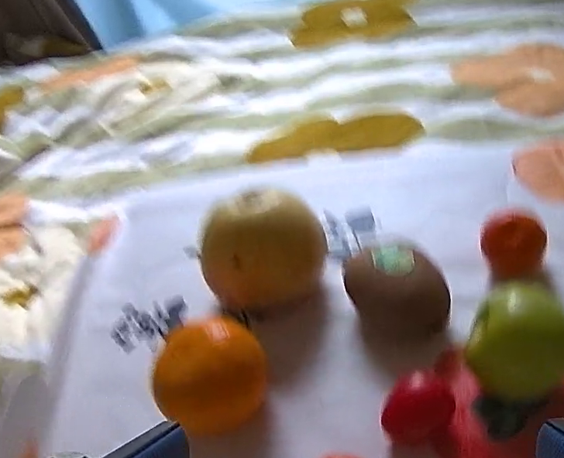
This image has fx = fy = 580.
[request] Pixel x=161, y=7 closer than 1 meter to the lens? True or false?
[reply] false
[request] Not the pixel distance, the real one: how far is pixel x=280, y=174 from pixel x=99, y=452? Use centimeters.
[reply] 25.1 centimeters
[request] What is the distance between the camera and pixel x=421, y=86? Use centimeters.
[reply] 90.9 centimeters
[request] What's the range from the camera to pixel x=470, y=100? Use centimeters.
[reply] 84.0 centimeters
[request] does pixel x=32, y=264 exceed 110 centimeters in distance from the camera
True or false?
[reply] false
